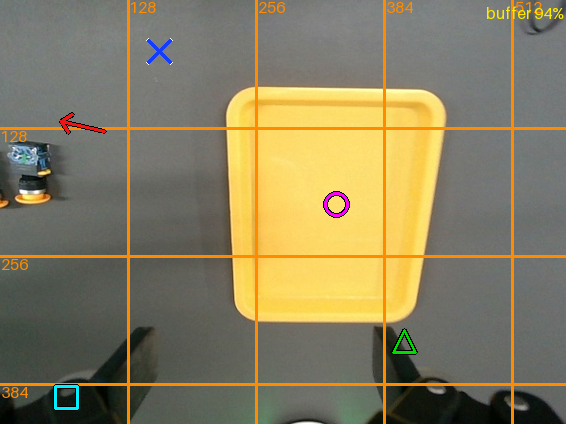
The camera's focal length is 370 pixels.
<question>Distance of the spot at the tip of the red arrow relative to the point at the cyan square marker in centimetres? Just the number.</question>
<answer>47.1</answer>
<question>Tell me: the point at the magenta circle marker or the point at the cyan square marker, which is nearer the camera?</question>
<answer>point at the cyan square marker</answer>
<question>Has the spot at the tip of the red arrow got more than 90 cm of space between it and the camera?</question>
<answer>No.</answer>
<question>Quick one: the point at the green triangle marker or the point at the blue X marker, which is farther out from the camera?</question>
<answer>point at the green triangle marker</answer>
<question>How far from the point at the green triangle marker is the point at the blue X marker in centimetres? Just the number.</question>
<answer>56.0</answer>
